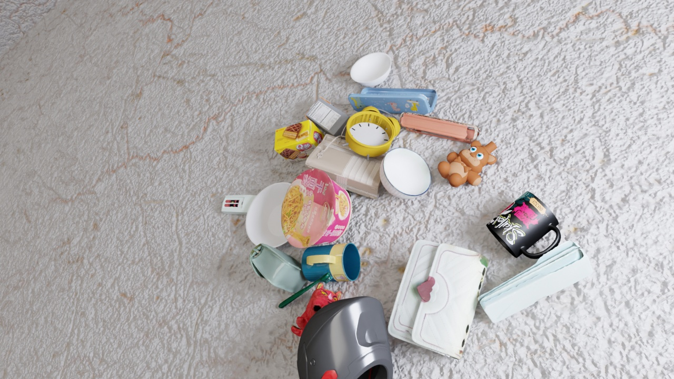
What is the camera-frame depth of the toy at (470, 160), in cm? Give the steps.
Edges: (441, 175), (496, 147)
Real size parallel to the image plane ≈ 13.1 cm
Size in the image = √((496 − 441)² + (175 − 147)²) = 62 px
Focal length ≈ 480 px
Distance from the camera = focal length × real size ÷ size in the image = 480 × 13.1 ÷ 62 = 101.4 cm
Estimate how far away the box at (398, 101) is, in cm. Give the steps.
Edges: (348, 98), (436, 101)
Real size parallel to the image plane ≈ 21.6 cm
Size in the image = √((436 − 348)² + (101 − 98)²) = 88 px
Distance from the camera = focal length × real size ÷ size in the image = 480 × 21.6 ÷ 88 = 117.8 cm
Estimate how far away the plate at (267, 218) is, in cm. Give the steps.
Edges: (276, 182), (272, 247)
Real size parallel to the image plane ≈ 16.1 cm
Size in the image = √((276 − 272)² + (247 − 182)²) = 65 px
Distance from the camera = focal length × real size ÷ size in the image = 480 × 16.1 ÷ 65 = 118.9 cm
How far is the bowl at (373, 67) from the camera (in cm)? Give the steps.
Edges: (350, 69), (391, 69)
Real size parallel to the image plane ≈ 10.4 cm
Size in the image = 391 − 350 = 41 px
Distance from the camera = focal length × real size ÷ size in the image = 480 × 10.4 ÷ 41 = 121.8 cm
